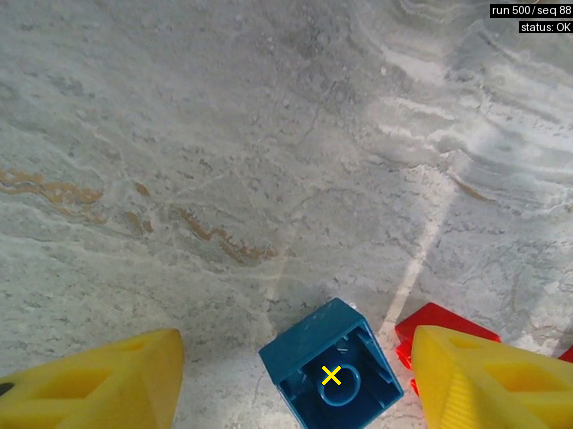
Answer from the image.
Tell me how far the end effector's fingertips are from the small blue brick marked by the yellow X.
2.5 cm
